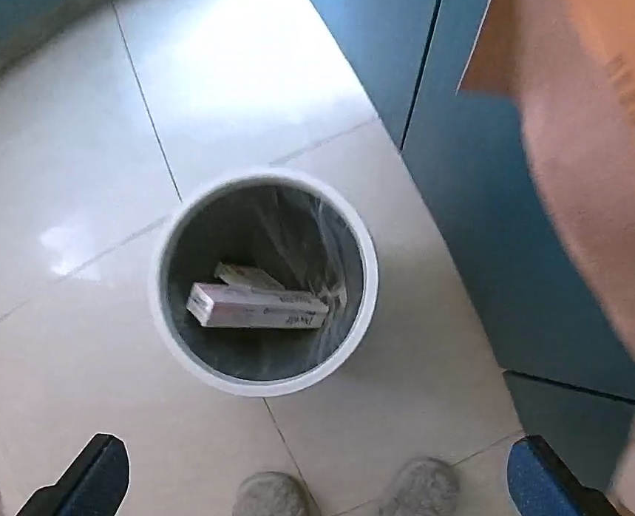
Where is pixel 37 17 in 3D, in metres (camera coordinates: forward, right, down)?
(0.767, -0.618, -0.553)

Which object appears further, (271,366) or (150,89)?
(150,89)

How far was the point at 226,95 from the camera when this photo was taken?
2.534ft

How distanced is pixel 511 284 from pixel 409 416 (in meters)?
0.326

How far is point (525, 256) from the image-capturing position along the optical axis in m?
0.365

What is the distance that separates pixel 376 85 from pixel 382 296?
31.6 cm

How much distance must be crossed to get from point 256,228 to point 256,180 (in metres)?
0.098

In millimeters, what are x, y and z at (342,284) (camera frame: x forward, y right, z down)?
(585, 32, 35)

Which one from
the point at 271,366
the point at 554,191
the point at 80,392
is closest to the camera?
the point at 554,191

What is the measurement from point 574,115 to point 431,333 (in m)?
0.542

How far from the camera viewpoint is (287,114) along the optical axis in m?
0.756

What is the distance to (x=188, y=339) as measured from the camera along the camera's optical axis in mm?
486

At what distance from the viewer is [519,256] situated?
381 mm

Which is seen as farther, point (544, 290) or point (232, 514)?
point (232, 514)

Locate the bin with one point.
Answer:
(264, 279)

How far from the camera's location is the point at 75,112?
804mm

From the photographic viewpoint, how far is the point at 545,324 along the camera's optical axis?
1.231 ft

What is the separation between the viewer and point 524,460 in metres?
0.097
